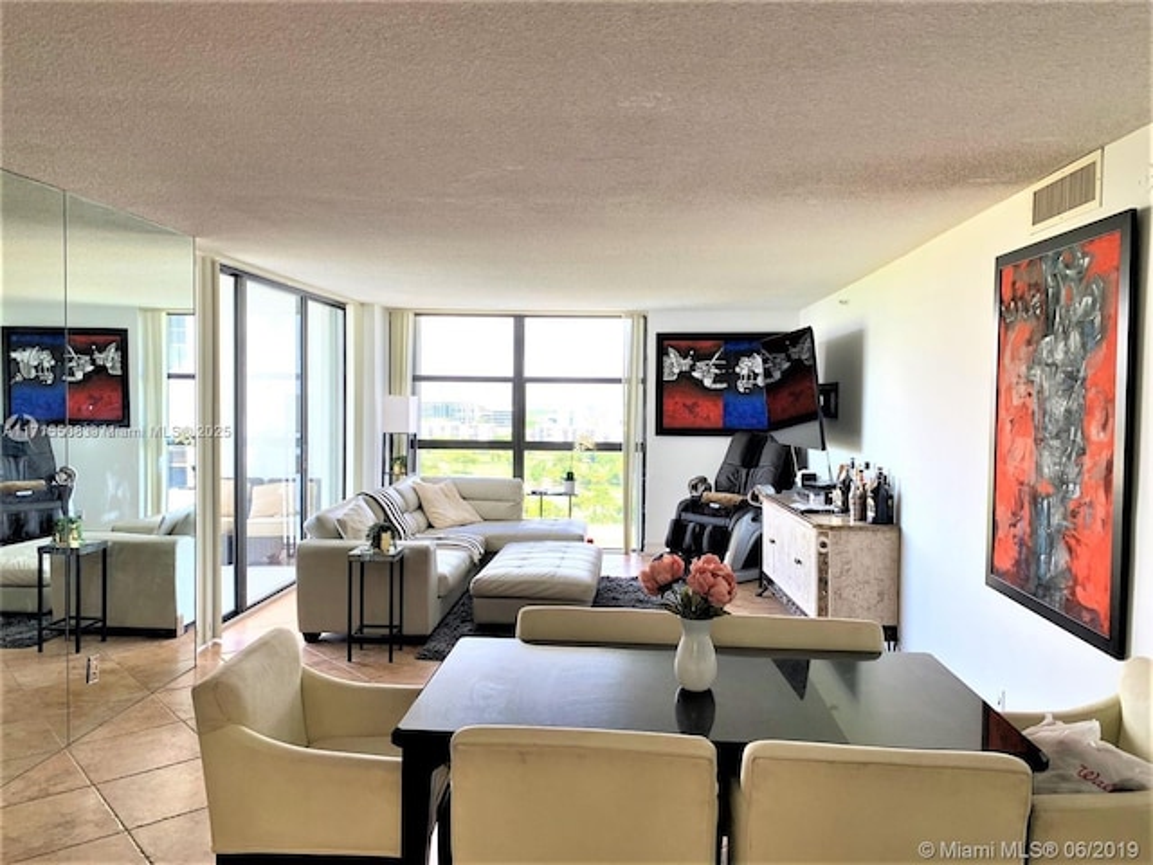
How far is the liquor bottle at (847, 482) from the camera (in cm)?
553.3
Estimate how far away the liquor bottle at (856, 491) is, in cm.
508.6
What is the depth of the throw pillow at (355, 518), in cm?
544.1
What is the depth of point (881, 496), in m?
4.887
